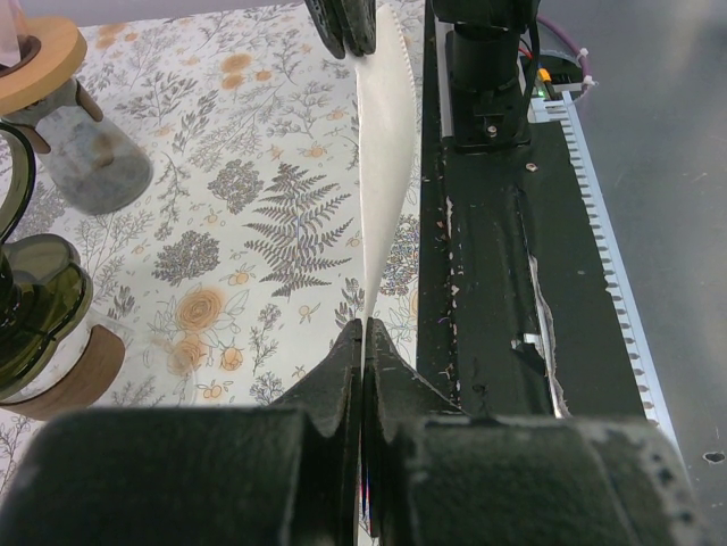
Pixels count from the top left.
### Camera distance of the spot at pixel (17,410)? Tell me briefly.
From the viewpoint of this photo, the spot at pixel (17,410) is 21.8 cm away.

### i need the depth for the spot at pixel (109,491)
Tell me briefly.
Along the camera's viewing axis, the spot at pixel (109,491) is 3.0 cm out.

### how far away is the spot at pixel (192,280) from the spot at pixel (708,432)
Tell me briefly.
The distance from the spot at pixel (708,432) to the spot at pixel (192,280) is 38.5 cm.

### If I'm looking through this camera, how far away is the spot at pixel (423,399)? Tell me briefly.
The estimated depth of the spot at pixel (423,399) from the camera is 8.3 cm.

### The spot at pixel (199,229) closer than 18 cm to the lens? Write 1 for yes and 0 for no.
0

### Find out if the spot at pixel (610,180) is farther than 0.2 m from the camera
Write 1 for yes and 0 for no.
1

